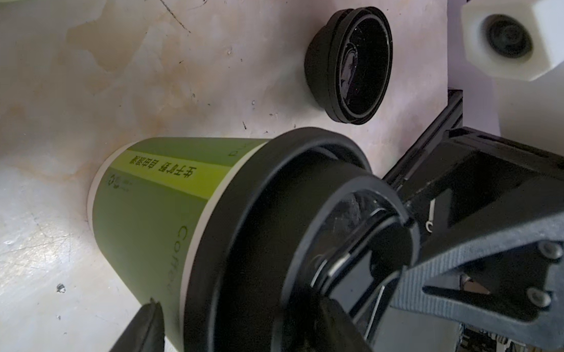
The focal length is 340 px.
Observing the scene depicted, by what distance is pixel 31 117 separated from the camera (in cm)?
13.4

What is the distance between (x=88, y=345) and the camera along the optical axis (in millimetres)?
176

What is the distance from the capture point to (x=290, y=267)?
0.088m

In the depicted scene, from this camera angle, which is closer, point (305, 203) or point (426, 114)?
point (305, 203)

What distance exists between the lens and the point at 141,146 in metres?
0.155

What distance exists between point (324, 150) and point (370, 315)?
0.189 ft

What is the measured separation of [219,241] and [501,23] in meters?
0.137

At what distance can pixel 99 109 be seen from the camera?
156mm

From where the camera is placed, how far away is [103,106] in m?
0.157

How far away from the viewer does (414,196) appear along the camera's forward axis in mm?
176

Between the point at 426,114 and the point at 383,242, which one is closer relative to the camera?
the point at 383,242

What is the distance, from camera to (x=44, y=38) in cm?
13.1

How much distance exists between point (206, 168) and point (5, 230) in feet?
0.326

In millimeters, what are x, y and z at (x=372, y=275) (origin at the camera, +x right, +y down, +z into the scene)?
(29, 30, 126)

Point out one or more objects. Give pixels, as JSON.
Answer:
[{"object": "loose black lid", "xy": [350, 65]}]

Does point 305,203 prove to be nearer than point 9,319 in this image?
Yes

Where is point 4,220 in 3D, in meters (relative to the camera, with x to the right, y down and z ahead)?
(-0.118, 0.018, 0.134)

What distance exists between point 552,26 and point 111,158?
0.608ft
